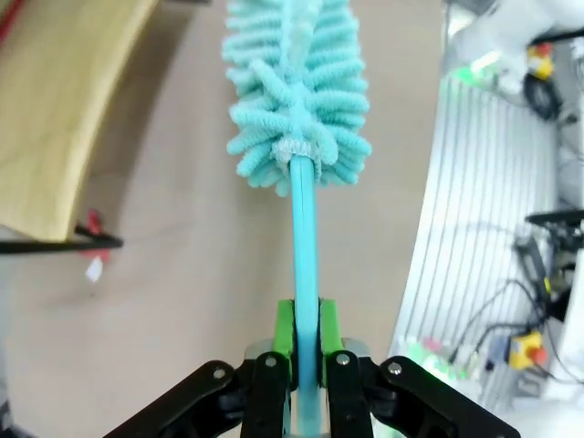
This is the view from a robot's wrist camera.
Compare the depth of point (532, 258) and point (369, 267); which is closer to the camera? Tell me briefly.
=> In the depth comparison of point (532, 258) and point (369, 267), the closer one is point (369, 267).
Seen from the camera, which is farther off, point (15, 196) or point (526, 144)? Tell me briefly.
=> Of point (15, 196) and point (526, 144), the camera is farther from point (526, 144).
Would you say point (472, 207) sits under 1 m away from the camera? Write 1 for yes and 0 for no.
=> 1
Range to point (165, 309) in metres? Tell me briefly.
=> From the lens, point (165, 309) is about 0.41 m away.
